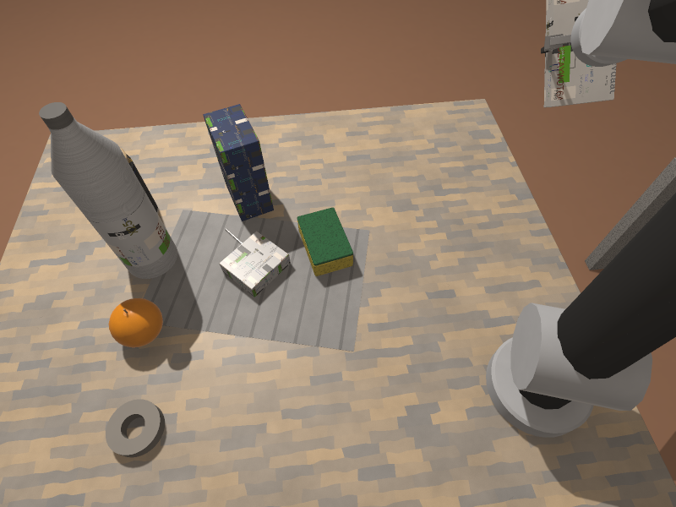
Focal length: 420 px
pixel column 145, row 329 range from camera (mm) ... 619
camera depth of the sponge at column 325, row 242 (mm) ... 717
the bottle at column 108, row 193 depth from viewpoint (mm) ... 561
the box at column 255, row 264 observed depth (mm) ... 708
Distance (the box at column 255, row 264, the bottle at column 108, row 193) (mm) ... 241
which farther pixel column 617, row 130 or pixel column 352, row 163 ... pixel column 617, row 130
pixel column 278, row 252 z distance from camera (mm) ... 721
